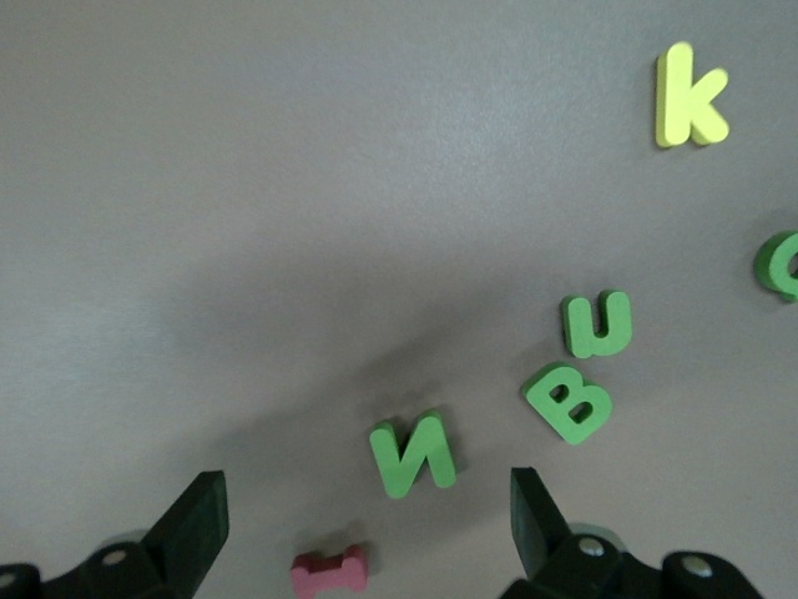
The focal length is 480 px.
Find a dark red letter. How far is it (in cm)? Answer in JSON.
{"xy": [331, 569], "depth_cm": 20.4}
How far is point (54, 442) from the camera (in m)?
0.21
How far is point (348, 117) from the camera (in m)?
0.18
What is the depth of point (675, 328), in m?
0.19
